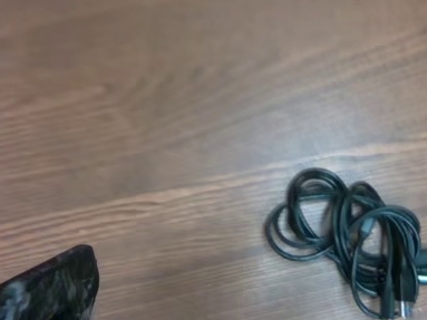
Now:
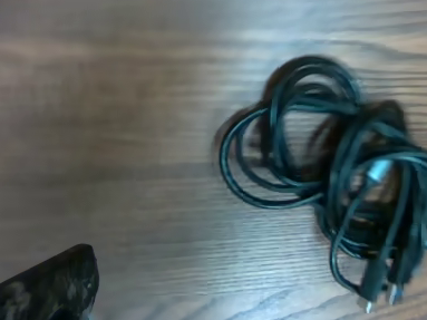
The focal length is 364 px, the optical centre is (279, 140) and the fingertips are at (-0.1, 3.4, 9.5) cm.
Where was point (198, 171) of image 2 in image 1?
[256, 251]
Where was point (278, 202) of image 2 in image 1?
[306, 255]
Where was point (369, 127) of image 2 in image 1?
[351, 199]
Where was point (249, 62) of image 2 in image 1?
[273, 181]
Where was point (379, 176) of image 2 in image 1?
[369, 230]
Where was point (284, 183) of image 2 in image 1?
[307, 241]
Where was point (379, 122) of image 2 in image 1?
[355, 194]
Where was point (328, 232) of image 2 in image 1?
[348, 278]
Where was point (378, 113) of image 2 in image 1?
[354, 190]
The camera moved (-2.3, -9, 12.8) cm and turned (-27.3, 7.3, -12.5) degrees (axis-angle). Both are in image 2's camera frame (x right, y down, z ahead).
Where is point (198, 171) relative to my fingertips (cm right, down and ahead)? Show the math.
Same point in image 1: (256, 251)
Lens distortion: small
Corrected for the turn = (256, 251) rotated by (27.3, -7.3, 12.5) degrees = (205, 62)
Disparity in y = 62 − 171 = -109 px
Pixels from centre = 62 − 140 = -78 px
Depth = (focal length × move down − pixels from centre × move ahead) / disparity = (364 × (-9) − (-78) × 12.8) / (-109) = (-3276 − (-998.4)) / (-109) = -2277.6 / (-109) = 20.9 cm
Right of the camera = (x − centre x) × depth / focal length = (198 − 279) × 20.9 / 364 = -4.7 cm
Down from the camera = (y − centre y) × depth / focal length = (171 − 140) × 20.9 / 364 = 1.8 cm
Offset = (right, down, depth) − fingertips = (-4.7, 1.8, 20.9) − (-0.1, 3.4, 9.5) = (-4.6, -1.6, 11.4) cm
Between the fingers? no
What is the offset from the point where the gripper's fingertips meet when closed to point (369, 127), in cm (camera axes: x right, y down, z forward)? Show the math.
Same point in image 1: (351, 199)
Lens distortion: small
Corrected for the turn = (351, 199) rotated by (27.3, -7.3, 12.5) degrees = (309, 32)
Disparity in y = 32 − 127 = -95 px
Pixels from centre = 32 − 140 = -108 px
Depth = (focal length × move down − pixels from centre × move ahead) / disparity = (364 × (-9) − (-108) × 12.8) / (-95) = (-3276 − (-1382.4)) / (-95) = -1893.6 / (-95) = 19.9 cm
Right of the camera = (x − centre x) × depth / focal length = (369 − 279) × 19.9 / 364 = 4.9 cm
Down from the camera = (y − centre y) × depth / focal length = (127 − 140) × 19.9 / 364 = -0.7 cm
Offset = (right, down, depth) − fingertips = (4.9, -0.7, 19.9) − (-0.1, 3.4, 9.5) = (5.0, -4.1, 10.4) cm
Between the fingers? no
